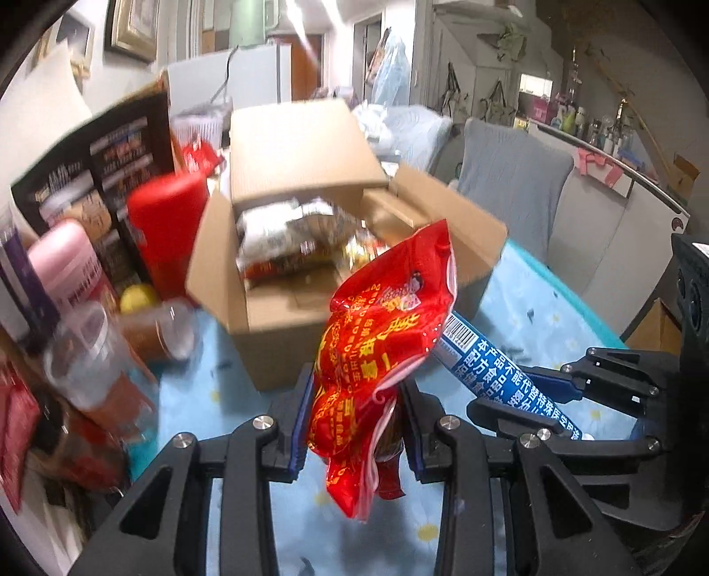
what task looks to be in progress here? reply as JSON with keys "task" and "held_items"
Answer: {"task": "moving packaged items into or out of an open cardboard box", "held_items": ["red packet with yellow print", "blue packet with white text"]}
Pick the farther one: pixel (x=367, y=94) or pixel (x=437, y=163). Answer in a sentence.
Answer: The farther one is pixel (x=367, y=94).
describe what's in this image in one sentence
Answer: A black two-finger gripper holds a shiny red packet with yellow print in front of an open cardboard box of packaged items, on a table with a light blue patterned cloth in a cluttered room, with a second black gripper holding a blue packet with white text at the right.
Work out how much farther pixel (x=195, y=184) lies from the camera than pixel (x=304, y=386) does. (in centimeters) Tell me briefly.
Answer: 13.7 cm.
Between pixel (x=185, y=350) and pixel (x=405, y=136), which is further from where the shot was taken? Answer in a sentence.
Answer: Pixel (x=405, y=136) is deeper.
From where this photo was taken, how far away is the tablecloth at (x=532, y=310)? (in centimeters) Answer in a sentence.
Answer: It's about 31.0 cm away.
